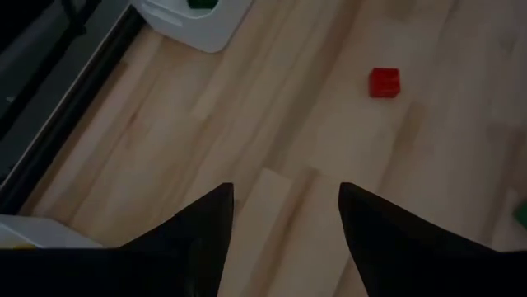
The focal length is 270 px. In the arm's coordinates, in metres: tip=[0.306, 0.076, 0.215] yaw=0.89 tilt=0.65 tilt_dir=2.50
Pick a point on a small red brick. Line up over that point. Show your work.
Small red brick: pixel (384, 82)
Where the gripper would land: (280, 220)
Error right in the image ≈ 0.133 m
Error up in the image ≈ 0.164 m
Image right, in the arm's axes = (cos(yaw), sin(yaw)) = (cos(0.89), sin(0.89)) = (0.629, 0.777)
Image up, in the arm's axes = (-sin(yaw), cos(yaw)) = (-0.777, 0.629)
Move = error right × image right + error up × image up = 0.133 × (0.629, 0.777) + 0.164 × (-0.777, 0.629) = (-0.044, 0.206) m
Goal = tip + move = (0.306, 0.076) + (-0.044, 0.206) = (0.262, 0.282) m
Length of the move = √((-0.044)² + 0.206²) = 0.211 m
Lined up before moving (within 0.02 m)? 0.211 ≥ 0.02, so no
